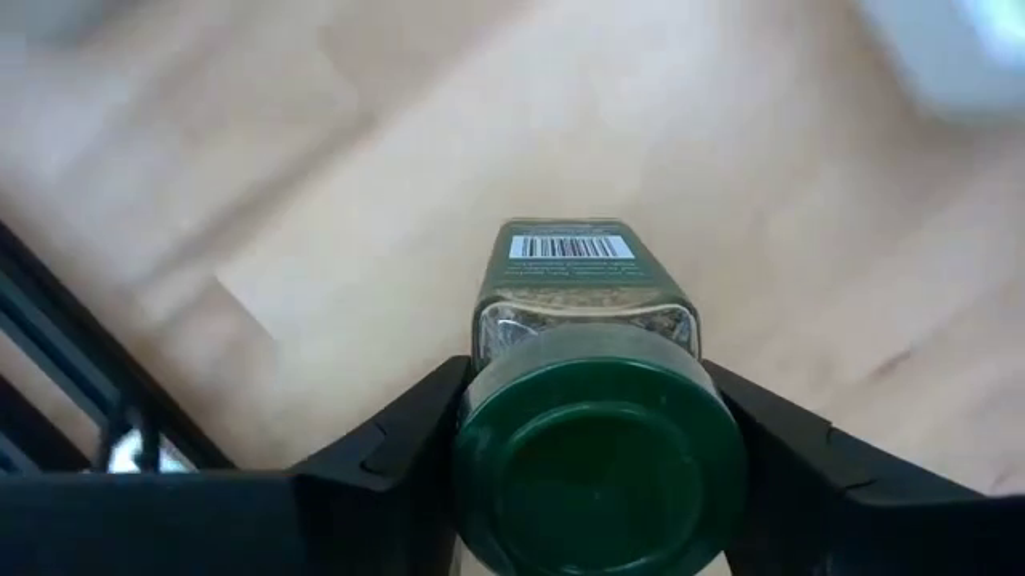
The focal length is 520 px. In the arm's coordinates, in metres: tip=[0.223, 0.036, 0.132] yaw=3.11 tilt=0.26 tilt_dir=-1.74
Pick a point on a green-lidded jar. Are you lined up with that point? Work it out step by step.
Green-lidded jar: pixel (591, 407)
Spot straight below the gripper: (565, 383)
Gap right in the picture ≈ -0.001 m
Gap up in the picture ≈ 0.008 m, after correcting for the viewing angle (in raw pixels, the point is below the landing spot)
Picture right, in the arm's axes = (cos(yaw), sin(yaw)) = (cos(3.11), sin(3.11)) = (-1.000, 0.032)
Picture up, in the arm's axes = (-sin(yaw), cos(yaw)) = (-0.032, -1.000)
Move = gap right * picture right + gap up * picture up = -0.001 * (-1.000, 0.032) + 0.008 * (-0.032, -1.000) = (0.001, -0.008) m
Target = tip + move = (0.223, 0.036) + (0.001, -0.008) = (0.224, 0.028) m
Length of the move = sqrt(0.001^2 + (-0.008)^2) = 0.008 m
Lined up (within 0.02 m)? 0.008 < 0.02, so yes
